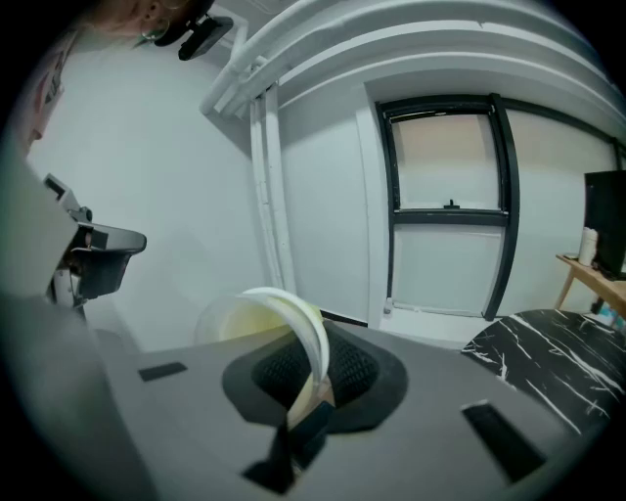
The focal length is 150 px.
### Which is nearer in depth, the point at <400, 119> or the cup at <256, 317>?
cup at <256, 317>

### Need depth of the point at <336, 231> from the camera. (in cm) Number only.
102.1

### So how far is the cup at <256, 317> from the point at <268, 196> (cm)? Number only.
105.9

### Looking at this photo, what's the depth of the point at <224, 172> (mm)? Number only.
1063

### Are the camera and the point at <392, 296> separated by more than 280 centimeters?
nope

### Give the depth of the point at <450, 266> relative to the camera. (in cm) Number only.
89.5

